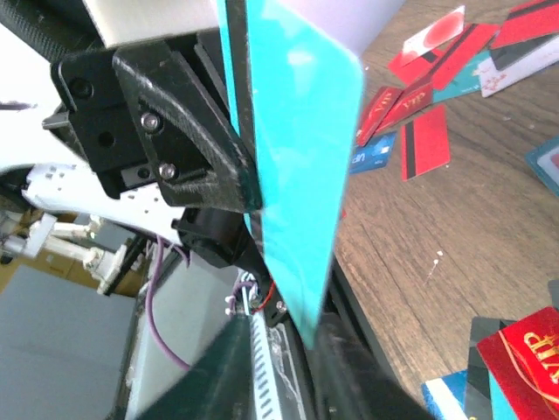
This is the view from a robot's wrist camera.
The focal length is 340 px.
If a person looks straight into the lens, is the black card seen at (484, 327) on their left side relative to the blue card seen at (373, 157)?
Yes.
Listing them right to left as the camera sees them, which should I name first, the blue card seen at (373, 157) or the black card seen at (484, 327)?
The black card.
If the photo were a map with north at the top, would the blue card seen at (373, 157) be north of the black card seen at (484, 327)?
Yes.
